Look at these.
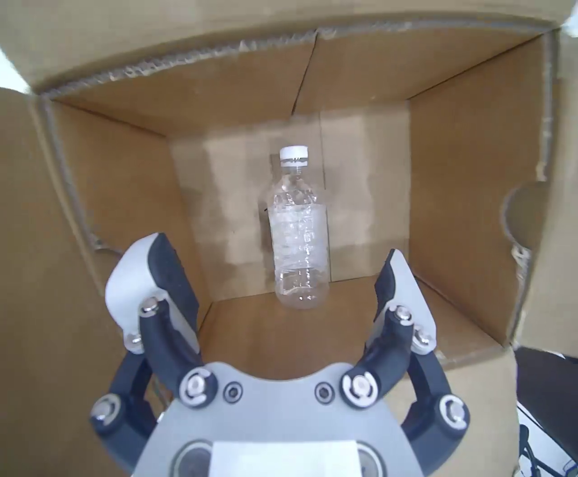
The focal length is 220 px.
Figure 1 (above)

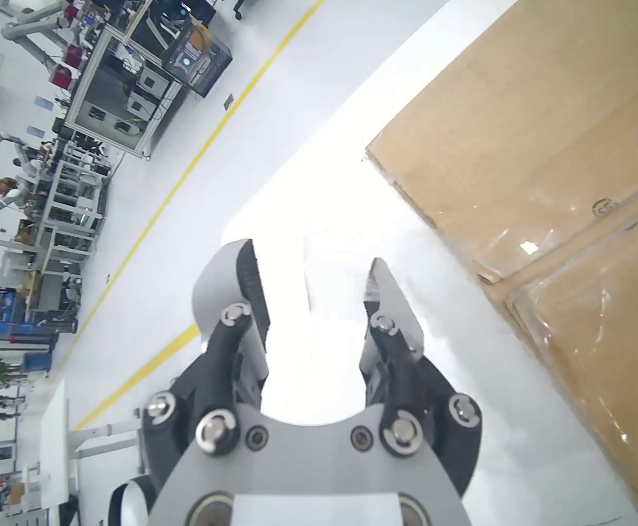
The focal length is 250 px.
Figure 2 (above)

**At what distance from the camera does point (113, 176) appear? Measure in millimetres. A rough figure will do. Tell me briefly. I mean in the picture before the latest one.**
149 mm from the camera.

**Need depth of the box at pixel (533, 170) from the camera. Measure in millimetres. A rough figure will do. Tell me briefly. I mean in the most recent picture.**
110 mm from the camera.

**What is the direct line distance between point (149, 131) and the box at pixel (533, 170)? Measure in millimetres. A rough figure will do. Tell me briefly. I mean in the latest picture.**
Just about 3624 mm.

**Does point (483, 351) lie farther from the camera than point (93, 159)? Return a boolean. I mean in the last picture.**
False

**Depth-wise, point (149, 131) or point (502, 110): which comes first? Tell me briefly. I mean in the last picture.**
Point (502, 110) is nearer the lens.

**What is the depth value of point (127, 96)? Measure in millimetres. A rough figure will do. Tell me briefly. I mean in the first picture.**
Looks like 124 mm.

